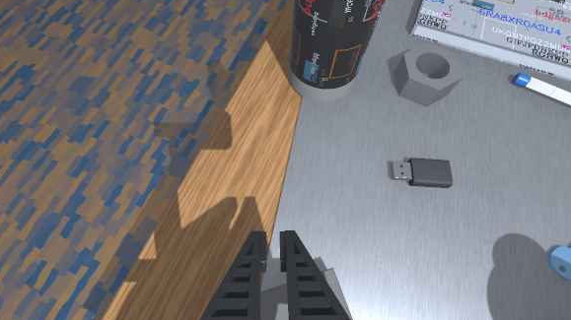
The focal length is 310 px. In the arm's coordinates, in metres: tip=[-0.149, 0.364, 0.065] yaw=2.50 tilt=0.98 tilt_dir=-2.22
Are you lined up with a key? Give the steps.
Key: pixel (569, 259)
Going straight down, the gripper lands at: (272, 258)
Error right in the picture ≈ 0.182 m
Error up in the picture ≈ -0.004 m
Picture right, in the arm's axes = (cos(yaw), sin(yaw)) = (cos(2.50), sin(2.50)) = (-0.801, 0.598)
Picture up, in the arm's axes = (-sin(yaw), cos(yaw)) = (-0.598, -0.801)
Move = error right × picture right + error up × picture up = 0.182 × (-0.801, 0.598) + (-0.004) × (-0.598, -0.801) = (-0.143, 0.112) m
Goal = tip + move = (-0.149, 0.364) + (-0.143, 0.112) = (-0.292, 0.476) m
Distance to move = √((-0.143)² + 0.112²) = 0.182 m
Lined up (within 0.02 m)? 0.182 ≥ 0.02, so no
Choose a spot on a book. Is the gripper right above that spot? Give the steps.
Book: pixel (510, 2)
Going straight down, the gripper lands at: (272, 258)
Error right in the picture ≈ 0.203 m
Error up in the picture ≈ 0.205 m
Picture right, in the arm's axes = (cos(yaw), sin(yaw)) = (cos(2.50), sin(2.50)) = (-0.801, 0.598)
Picture up, in the arm's axes = (-sin(yaw), cos(yaw)) = (-0.598, -0.801)
Move = error right × picture right + error up × picture up = 0.203 × (-0.801, 0.598) + 0.205 × (-0.598, -0.801) = (-0.285, -0.043) m
Goal = tip + move = (-0.149, 0.364) + (-0.285, -0.043) = (-0.434, 0.321) m
Distance to move = √((-0.285)² + (-0.043)²) = 0.288 m
Lined up (within 0.02 m)? 0.288 ≥ 0.02, so no
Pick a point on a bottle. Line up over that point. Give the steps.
Bottle: pixel (337, 10)
Going straight down, the gripper lands at: (272, 258)
Error right in the picture ≈ 0.035 m
Error up in the picture ≈ 0.116 m
Picture right, in the arm's axes = (cos(yaw), sin(yaw)) = (cos(2.50), sin(2.50)) = (-0.801, 0.598)
Picture up, in the arm's axes = (-sin(yaw), cos(yaw)) = (-0.598, -0.801)
Move = error right × picture right + error up × picture up = 0.035 × (-0.801, 0.598) + 0.116 × (-0.598, -0.801) = (-0.097, -0.072) m
Goal = tip + move = (-0.149, 0.364) + (-0.097, -0.072) = (-0.246, 0.292) m
Distance to move = √((-0.097)² + (-0.072)²) = 0.121 m
Lined up to begin with (within 0.02 m)? 0.121 ≥ 0.02, so no
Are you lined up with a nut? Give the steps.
Nut: pixel (430, 66)
Going straight down, the gripper lands at: (272, 258)
Error right in the picture ≈ 0.125 m
Error up in the picture ≈ 0.142 m
Picture right, in the arm's axes = (cos(yaw), sin(yaw)) = (cos(2.50), sin(2.50)) = (-0.801, 0.598)
Picture up, in the arm's axes = (-sin(yaw), cos(yaw)) = (-0.598, -0.801)
Move = error right × picture right + error up × picture up = 0.125 × (-0.801, 0.598) + 0.142 × (-0.598, -0.801) = (-0.185, -0.039) m
Goal = tip + move = (-0.149, 0.364) + (-0.185, -0.039) = (-0.334, 0.325) m
Distance to move = √((-0.185)² + (-0.039)²) = 0.189 m
Lined up (within 0.02 m)? 0.189 ≥ 0.02, so no
